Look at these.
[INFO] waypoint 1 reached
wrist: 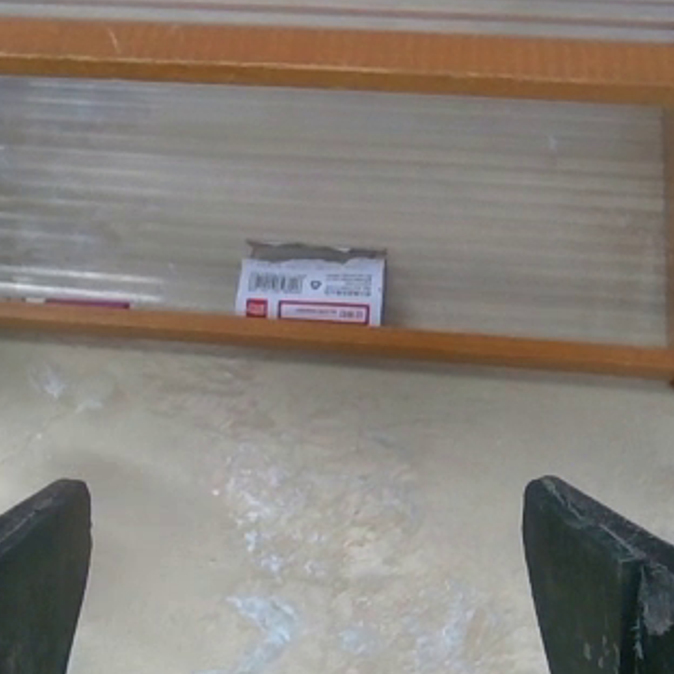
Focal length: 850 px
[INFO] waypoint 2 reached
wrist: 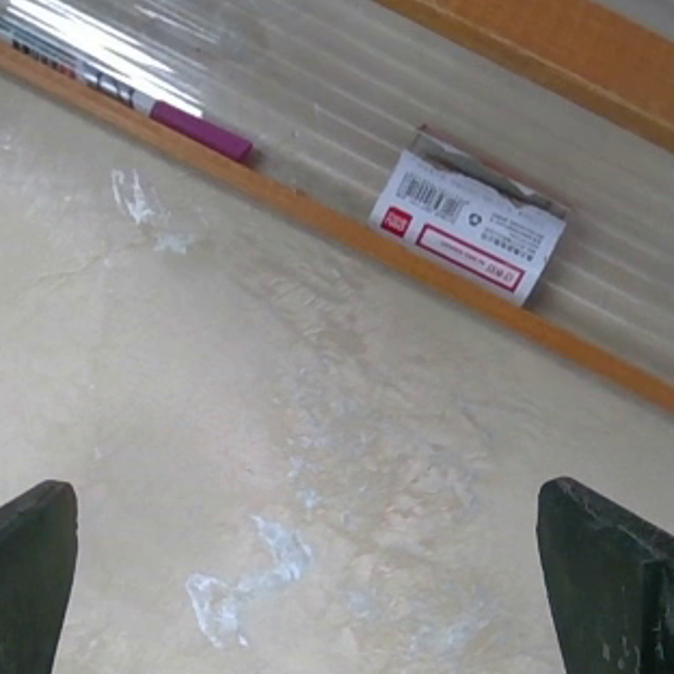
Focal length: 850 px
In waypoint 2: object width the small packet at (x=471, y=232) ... 38 mm
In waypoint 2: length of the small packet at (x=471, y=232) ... 68 mm
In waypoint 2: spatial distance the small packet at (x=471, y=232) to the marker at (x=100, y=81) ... 160 mm
